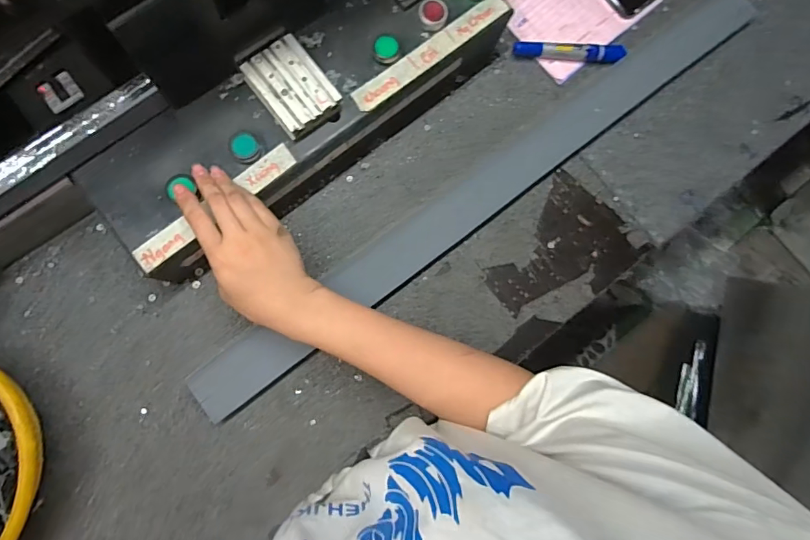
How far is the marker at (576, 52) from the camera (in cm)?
56.7
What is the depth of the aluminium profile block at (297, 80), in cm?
44.4
